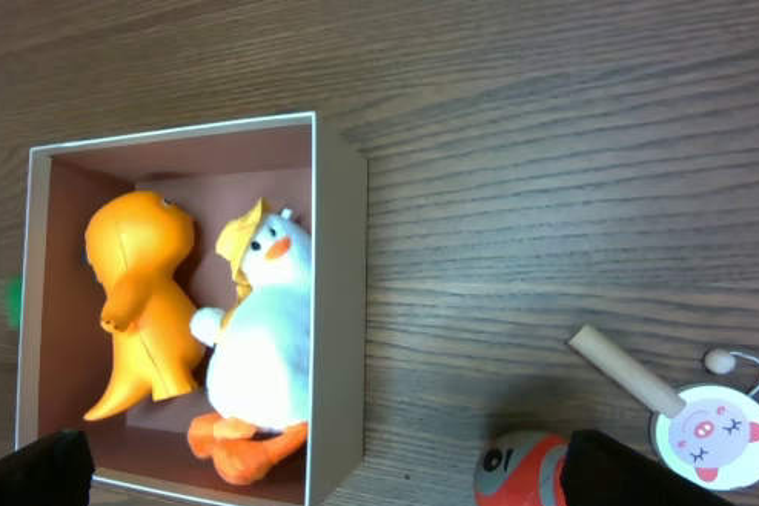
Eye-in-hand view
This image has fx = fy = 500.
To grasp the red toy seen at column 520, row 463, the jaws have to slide right.
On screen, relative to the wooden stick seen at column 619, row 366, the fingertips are lower.
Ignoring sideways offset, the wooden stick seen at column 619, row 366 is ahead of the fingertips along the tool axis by 138 millimeters.
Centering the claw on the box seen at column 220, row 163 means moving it 67 millimeters to the left and 2 millimeters up.
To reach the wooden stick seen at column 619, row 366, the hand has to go right.
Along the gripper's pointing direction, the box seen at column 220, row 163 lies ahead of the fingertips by 256 millimeters.
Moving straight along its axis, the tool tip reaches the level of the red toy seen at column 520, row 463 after 103 millimeters.
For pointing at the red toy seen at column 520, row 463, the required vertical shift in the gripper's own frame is down.
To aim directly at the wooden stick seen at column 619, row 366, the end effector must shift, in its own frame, down.
